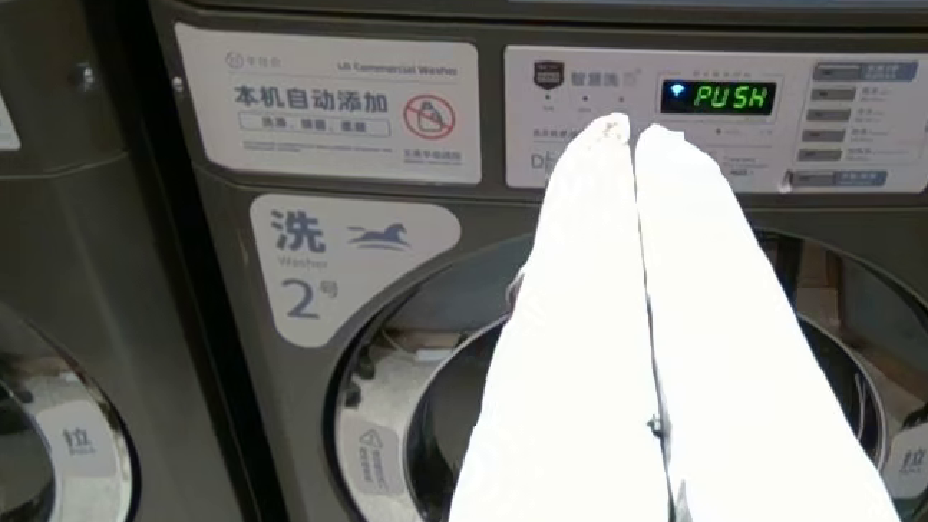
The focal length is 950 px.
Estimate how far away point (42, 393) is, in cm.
78.4
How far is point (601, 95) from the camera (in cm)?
57.5
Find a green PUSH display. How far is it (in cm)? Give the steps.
Pixel: (736, 98)
Edges: (660, 96), (775, 99)
Size in the image = √((775 - 660)² + (99 - 96)²) = 115 px
Physical size ≈ 7.0 cm
Distance = focal length × physical size / size in the image = 950 × 7.0 / 115 = 57.8 cm
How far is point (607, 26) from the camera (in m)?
0.548
